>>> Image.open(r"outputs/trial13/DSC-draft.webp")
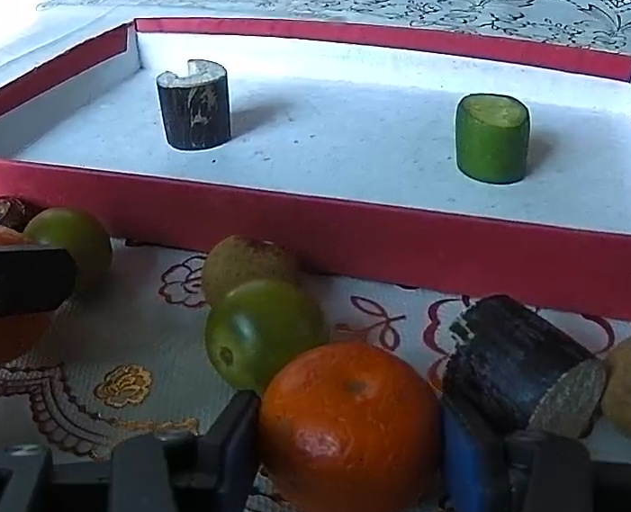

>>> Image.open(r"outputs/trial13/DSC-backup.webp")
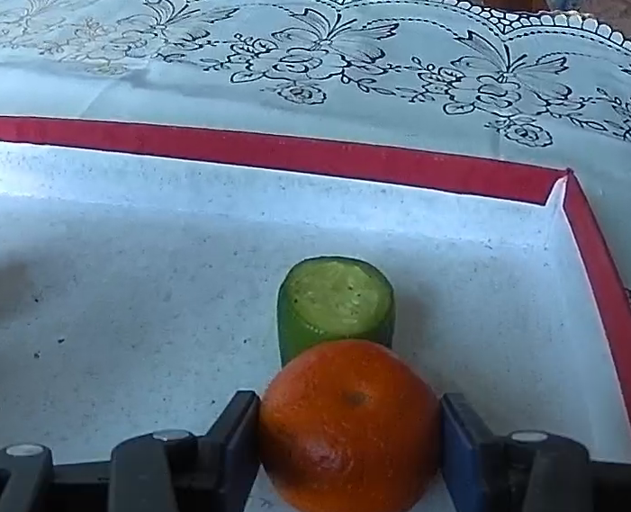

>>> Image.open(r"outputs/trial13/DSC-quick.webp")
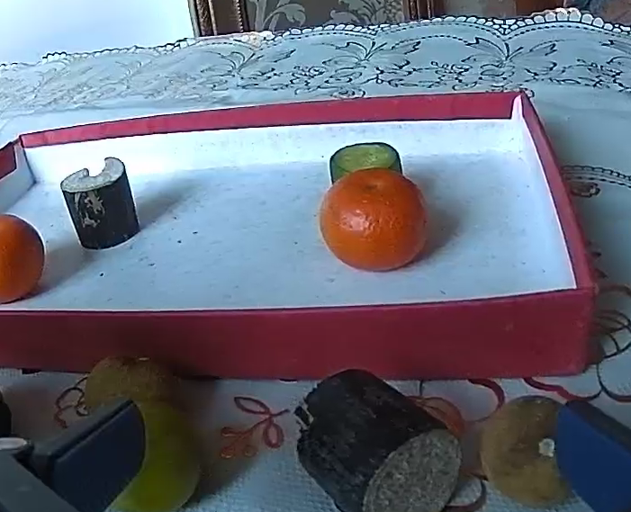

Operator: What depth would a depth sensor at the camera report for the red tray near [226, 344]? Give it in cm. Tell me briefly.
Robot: Close to 21.2 centimeters.
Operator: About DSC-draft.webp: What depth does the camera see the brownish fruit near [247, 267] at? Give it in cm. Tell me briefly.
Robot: Depth: 20.1 centimeters.
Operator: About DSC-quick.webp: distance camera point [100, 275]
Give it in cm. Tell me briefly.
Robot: Roughly 29.9 centimeters.
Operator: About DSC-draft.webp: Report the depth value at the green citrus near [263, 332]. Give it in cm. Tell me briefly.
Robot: 17.5 centimeters, roughly.
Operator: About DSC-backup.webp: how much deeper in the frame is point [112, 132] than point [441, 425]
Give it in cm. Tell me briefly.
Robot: My estimate is 12.0 centimeters.
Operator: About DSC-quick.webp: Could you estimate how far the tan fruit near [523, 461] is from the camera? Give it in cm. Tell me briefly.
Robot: Approximately 15.5 centimeters.
